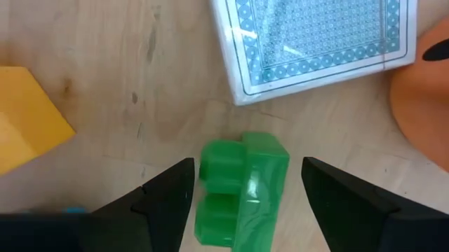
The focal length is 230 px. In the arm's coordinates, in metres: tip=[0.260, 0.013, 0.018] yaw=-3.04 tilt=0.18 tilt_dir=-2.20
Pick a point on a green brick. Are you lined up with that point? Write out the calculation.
Green brick: at (241, 188)
Going straight down, the gripper lands at: (247, 164)
Error right in the image: about -0.005 m
Error up in the image: about -0.008 m
Image right, in the arm's axes = (cos(yaw), sin(yaw)) = (cos(-3.04), sin(-3.04)) = (-0.995, -0.101)
Image up, in the arm's axes = (-sin(yaw), cos(yaw)) = (0.101, -0.995)
Move = error right * image right + error up * image up = -0.005 * (-0.995, -0.101) + (-0.008) * (0.101, -0.995) = (0.004, 0.008) m
Target = tip + move = (0.260, 0.013) + (0.004, 0.008) = (0.264, 0.021) m
Distance to move = sqrt(0.004^2 + 0.008^2) = 0.009 m
Lined up (within 0.02 m)? 0.009 < 0.02, so yes
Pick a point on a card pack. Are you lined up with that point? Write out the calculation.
Card pack: at (316, 42)
Going straight down, the gripper lands at: (247, 164)
Error right in the image: about 0.031 m
Error up in the image: about 0.056 m
Image right, in the arm's axes = (cos(yaw), sin(yaw)) = (cos(-3.04), sin(-3.04)) = (-0.995, -0.101)
Image up, in the arm's axes = (-sin(yaw), cos(yaw)) = (0.101, -0.995)
Move = error right * image right + error up * image up = 0.031 * (-0.995, -0.101) + 0.056 * (0.101, -0.995) = (-0.025, -0.059) m
Target = tip + move = (0.260, 0.013) + (-0.025, -0.059) = (0.235, -0.046) m
Distance to move = sqrt((-0.025)^2 + (-0.059)^2) = 0.064 m
Lined up (within 0.02 m)? 0.064 >= 0.02, so no
